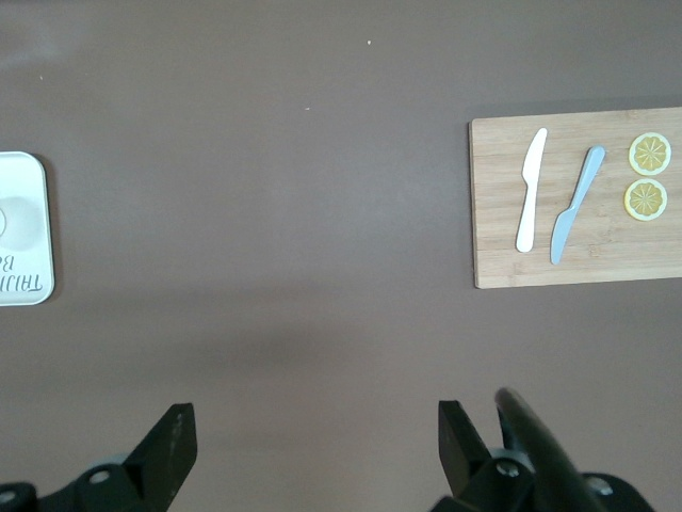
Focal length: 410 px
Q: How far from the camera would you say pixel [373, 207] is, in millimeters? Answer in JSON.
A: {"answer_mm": 591}
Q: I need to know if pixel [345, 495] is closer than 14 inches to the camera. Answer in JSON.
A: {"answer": false}
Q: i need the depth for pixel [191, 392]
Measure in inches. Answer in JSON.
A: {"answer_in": 24.0}
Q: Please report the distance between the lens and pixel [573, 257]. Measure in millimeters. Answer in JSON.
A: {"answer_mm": 580}
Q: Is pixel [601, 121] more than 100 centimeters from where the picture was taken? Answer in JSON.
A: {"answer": false}
